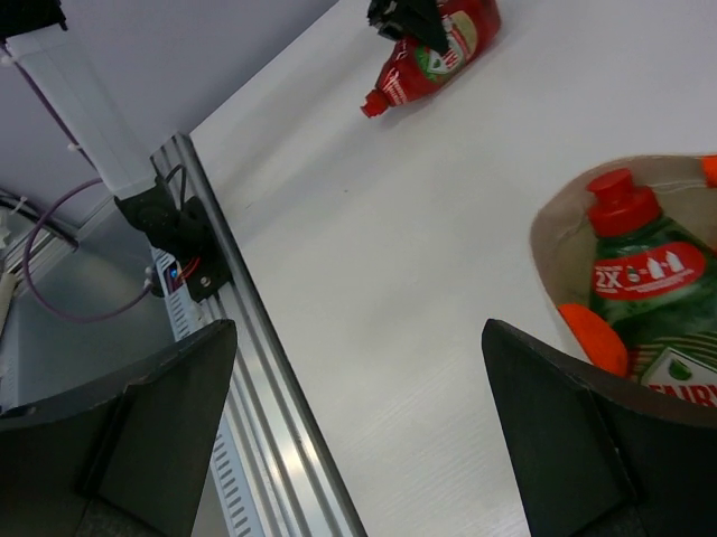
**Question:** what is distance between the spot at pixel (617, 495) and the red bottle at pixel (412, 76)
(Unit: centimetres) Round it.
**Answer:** Around 56 centimetres.

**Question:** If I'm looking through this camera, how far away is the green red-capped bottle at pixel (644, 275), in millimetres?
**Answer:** It's about 205 millimetres away.

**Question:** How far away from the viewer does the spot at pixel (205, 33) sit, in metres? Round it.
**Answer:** Roughly 0.76 metres.

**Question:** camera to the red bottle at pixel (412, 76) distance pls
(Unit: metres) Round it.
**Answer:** Approximately 0.55 metres.

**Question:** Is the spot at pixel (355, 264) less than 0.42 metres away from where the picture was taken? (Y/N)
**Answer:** N.

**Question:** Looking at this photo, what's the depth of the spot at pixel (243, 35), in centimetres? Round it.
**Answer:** Roughly 79 centimetres.

